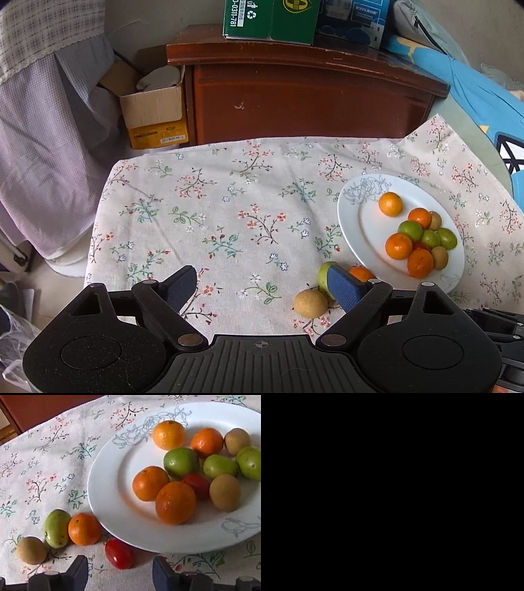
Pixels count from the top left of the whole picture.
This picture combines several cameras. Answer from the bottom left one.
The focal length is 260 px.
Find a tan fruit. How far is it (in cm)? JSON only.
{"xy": [30, 551], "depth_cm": 22.0}
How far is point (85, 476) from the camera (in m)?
0.293
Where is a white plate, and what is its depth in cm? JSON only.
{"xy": [111, 479], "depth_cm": 25.5}
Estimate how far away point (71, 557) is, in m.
0.223
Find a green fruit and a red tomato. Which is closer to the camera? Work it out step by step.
Green fruit: at (57, 528), depth ≈ 22.4 cm
Red tomato: at (120, 552), depth ≈ 19.0 cm
Comparison: 19.0 < 22.4
Closer to the camera: red tomato
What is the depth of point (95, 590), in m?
0.193
